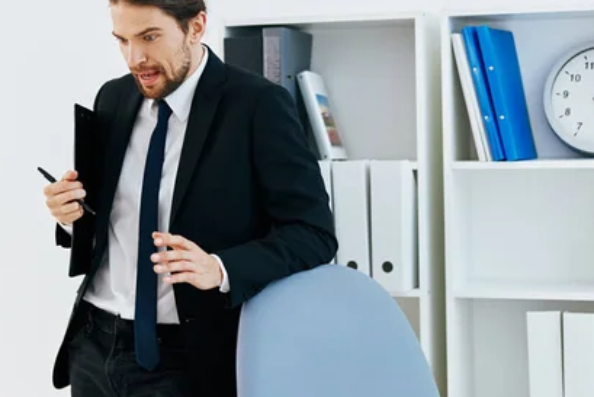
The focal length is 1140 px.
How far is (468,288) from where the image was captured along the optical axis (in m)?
3.19

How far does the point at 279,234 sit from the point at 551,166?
3.59 feet

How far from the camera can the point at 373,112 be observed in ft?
11.3

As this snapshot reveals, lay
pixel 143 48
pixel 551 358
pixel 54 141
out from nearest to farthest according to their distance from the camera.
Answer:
pixel 143 48 < pixel 551 358 < pixel 54 141

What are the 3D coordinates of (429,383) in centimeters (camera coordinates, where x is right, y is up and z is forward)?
(27, -37, 228)

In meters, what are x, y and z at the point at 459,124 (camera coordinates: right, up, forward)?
(0.47, 0.21, 3.27)

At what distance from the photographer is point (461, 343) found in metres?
3.24

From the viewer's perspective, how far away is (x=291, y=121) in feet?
7.67

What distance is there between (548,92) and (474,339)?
2.54 feet

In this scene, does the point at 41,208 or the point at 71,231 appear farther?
the point at 41,208

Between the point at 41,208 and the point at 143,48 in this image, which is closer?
the point at 143,48

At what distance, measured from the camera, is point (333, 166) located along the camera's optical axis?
3.19 meters

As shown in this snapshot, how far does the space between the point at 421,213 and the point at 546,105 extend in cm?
48

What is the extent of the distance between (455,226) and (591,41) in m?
0.67

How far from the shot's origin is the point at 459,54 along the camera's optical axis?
3118 millimetres

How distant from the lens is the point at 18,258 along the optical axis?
12.9 ft

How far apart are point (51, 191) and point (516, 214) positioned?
158cm

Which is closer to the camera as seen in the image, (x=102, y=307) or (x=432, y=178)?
(x=102, y=307)

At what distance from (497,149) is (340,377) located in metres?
1.14

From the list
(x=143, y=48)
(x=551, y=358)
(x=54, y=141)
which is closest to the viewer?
(x=143, y=48)

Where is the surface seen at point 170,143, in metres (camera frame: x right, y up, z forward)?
(-0.26, 0.11, 2.37)

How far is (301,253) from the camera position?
7.33 feet

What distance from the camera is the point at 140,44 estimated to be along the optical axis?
2280 mm
